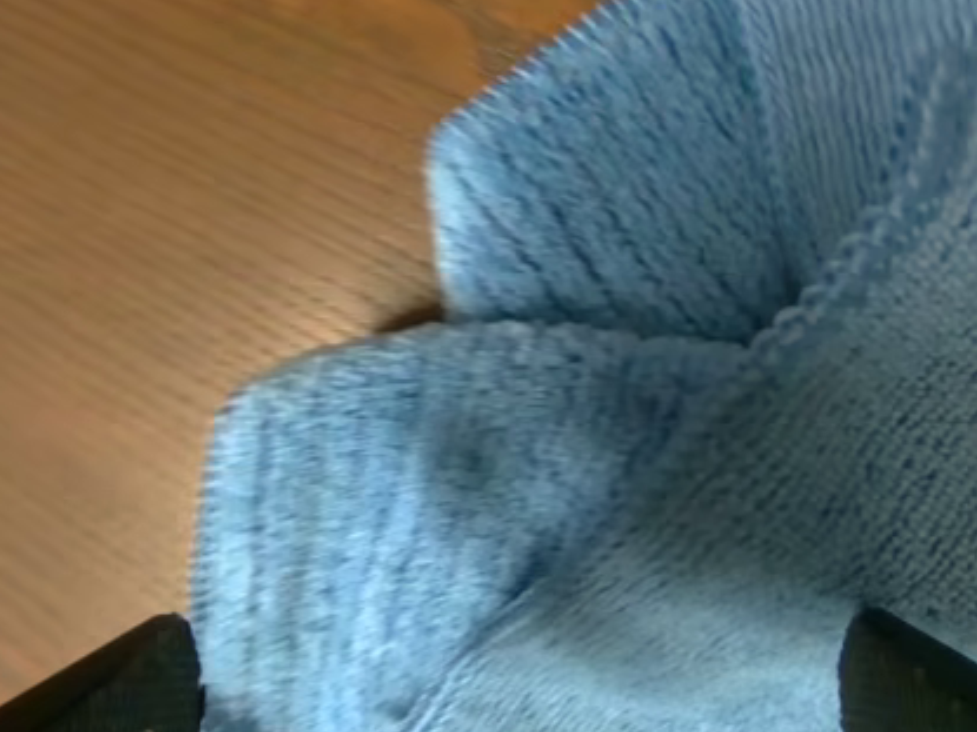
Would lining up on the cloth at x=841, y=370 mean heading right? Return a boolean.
True
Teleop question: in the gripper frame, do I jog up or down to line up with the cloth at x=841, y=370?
Move the gripper up.
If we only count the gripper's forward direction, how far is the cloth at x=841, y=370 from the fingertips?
I'd say 0.029m.
